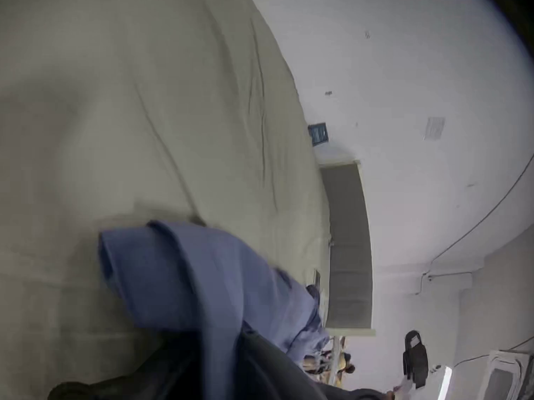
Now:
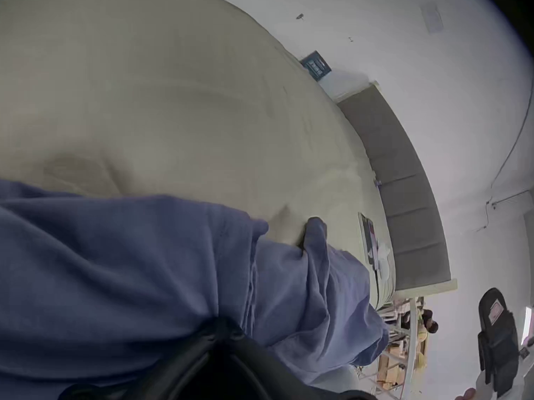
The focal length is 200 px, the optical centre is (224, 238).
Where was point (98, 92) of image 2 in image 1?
[274, 211]
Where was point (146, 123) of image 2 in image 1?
[280, 232]
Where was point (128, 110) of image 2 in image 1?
[278, 224]
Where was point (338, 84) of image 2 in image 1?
[328, 153]
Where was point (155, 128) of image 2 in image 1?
[281, 234]
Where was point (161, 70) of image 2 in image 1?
[282, 190]
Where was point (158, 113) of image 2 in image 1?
[282, 225]
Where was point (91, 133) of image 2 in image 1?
[273, 238]
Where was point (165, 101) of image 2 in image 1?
[283, 216]
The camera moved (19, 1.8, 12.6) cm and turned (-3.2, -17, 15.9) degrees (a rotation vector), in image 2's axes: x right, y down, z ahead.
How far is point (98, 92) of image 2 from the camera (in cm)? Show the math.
Same point in image 1: (274, 211)
Lens distortion: too large to triangulate
Depth by eye ≈ 8.3 cm
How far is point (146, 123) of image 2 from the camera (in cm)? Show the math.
Same point in image 1: (280, 232)
Lens distortion: too large to triangulate
Depth by eye ≈ 10.4 cm
